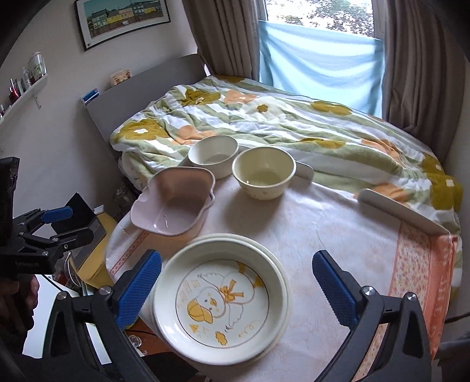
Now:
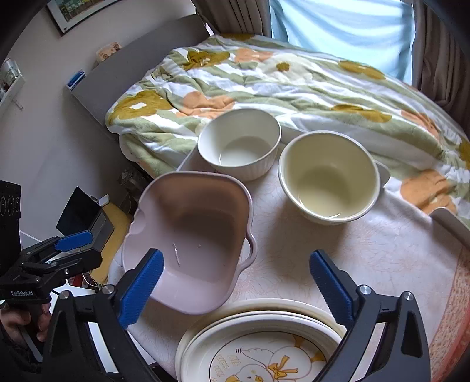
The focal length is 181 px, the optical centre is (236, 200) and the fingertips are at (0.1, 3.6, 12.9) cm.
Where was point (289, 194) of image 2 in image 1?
[239, 180]
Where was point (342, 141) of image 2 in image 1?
[276, 151]
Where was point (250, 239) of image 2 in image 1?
[211, 196]
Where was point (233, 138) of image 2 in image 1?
[210, 155]
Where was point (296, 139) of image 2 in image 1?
[246, 150]
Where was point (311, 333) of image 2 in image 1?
[251, 256]
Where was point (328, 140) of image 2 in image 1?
[266, 152]
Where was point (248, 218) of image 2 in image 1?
[212, 185]
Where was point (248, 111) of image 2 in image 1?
[221, 136]
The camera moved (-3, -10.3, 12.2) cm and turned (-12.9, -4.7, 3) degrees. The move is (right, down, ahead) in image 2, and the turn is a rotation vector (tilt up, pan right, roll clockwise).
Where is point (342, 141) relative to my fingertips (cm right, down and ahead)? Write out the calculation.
In image 1: (276, 151)
Lens distortion: too large to triangulate
Estimated depth ~ 18.0 cm
Right of the camera ~ 12.6 cm
Down from the camera ~ -7.0 cm
Offset = (right, down, depth) - fingertips = (12.6, -7.0, 18.0) - (0.1, 3.6, 12.9) = (12.5, -10.6, 5.1) cm
Would the fingertips close on that exact spot? no
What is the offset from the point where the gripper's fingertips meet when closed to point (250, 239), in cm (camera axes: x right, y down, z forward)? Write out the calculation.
In image 1: (211, 196)
Lens distortion: small
Without the rotation = (211, 196) rotated by (12.9, 4.7, -3) degrees = (224, 155)
Parallax in y = 155 - 239 = -84 px
Pixels from centre = 155 - 200 = -45 px
Depth = (focal length * move down - pixels from centre * move ahead) / parallax = (181 * (-10.3) - (-45) * 12.2) / (-84) = (-1864.3 - (-549)) / (-84) = -1315.3 / (-84) = 15.7 cm
Right of the camera = (x - centre x) * depth / focal length = (250 - 236) * 15.7 / 181 = 1.2 cm
Down from the camera = (y - centre y) * depth / focal length = (239 - 200) * 15.7 / 181 = 3.4 cm
Offset = (right, down, depth) - fingertips = (1.2, 3.4, 15.7) - (0.1, 3.6, 12.9) = (1.1, -0.2, 2.8) cm
Would the fingertips close on that exact spot? no
